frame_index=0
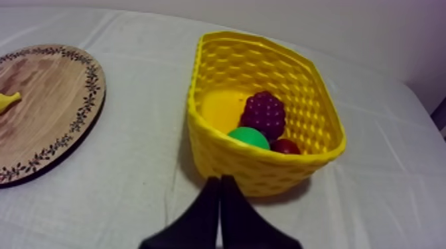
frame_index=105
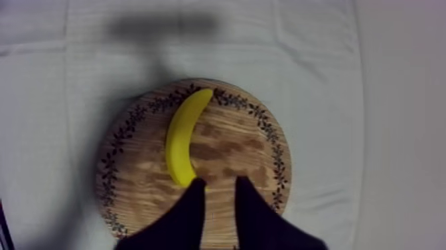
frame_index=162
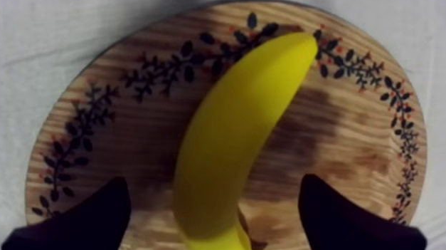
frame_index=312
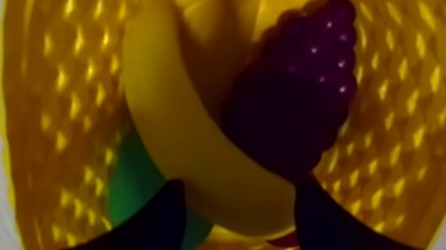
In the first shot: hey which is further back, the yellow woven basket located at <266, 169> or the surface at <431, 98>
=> The surface at <431, 98>
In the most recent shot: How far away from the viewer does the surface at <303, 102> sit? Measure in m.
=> About 0.154 m
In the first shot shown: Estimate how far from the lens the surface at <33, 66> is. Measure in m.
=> About 0.351 m
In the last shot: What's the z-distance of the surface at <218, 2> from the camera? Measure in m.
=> About 0.169 m
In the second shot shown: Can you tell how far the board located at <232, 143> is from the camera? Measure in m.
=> About 0.388 m
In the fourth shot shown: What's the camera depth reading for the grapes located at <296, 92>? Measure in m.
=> About 0.153 m
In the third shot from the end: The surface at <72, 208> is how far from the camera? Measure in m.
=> About 0.307 m
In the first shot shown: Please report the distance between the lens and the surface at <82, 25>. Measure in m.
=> About 0.471 m
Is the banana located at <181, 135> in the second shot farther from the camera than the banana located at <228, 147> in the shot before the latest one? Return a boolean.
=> True
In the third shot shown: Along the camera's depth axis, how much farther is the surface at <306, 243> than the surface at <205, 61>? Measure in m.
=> About 0.063 m
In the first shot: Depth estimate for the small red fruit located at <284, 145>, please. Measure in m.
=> About 0.314 m
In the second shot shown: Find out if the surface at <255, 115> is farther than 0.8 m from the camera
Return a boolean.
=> False
